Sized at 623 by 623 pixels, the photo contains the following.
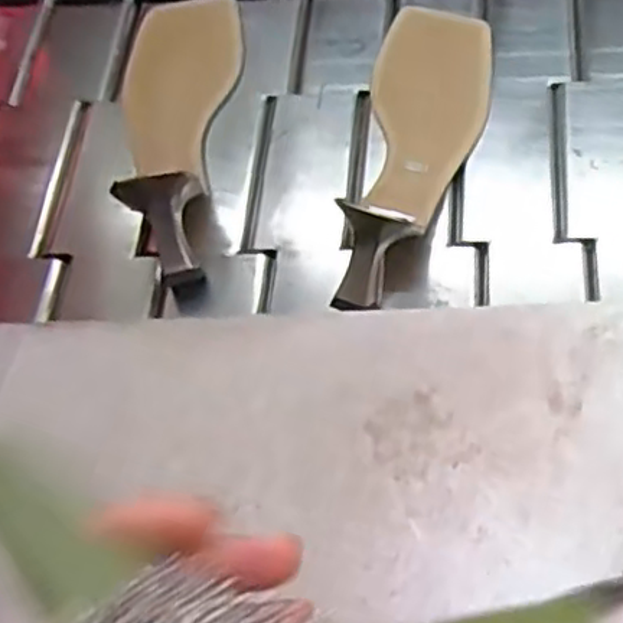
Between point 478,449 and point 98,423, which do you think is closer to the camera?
point 478,449

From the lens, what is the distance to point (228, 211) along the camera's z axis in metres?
0.548

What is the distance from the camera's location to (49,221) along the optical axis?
1.873ft

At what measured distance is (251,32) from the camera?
0.618 metres

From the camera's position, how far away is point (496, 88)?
0.549 m

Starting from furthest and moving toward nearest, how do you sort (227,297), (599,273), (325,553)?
(227,297) > (599,273) > (325,553)

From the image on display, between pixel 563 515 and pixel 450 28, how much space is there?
363mm

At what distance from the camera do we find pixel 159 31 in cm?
64.0

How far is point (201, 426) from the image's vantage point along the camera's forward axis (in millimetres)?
414

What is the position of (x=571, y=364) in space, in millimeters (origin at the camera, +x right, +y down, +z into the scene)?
(125, 25, 385)

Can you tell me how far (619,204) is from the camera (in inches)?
19.18

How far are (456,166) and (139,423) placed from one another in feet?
0.813

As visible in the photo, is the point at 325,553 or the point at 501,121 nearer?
the point at 325,553

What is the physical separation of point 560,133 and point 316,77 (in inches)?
6.78

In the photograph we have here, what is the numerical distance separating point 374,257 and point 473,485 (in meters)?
0.148

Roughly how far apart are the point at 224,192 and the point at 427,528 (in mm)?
276

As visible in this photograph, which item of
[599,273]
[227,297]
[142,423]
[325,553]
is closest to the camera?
[325,553]

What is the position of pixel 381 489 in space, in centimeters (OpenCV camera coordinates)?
(3.3, 8.1, 37.7)

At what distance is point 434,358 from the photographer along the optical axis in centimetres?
40.3

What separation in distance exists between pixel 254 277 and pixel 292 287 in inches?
1.12

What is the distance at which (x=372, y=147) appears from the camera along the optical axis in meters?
0.545

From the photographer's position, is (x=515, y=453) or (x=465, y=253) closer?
(x=515, y=453)

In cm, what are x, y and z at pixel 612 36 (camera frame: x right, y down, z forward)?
(20.5, -18.7, 55.3)
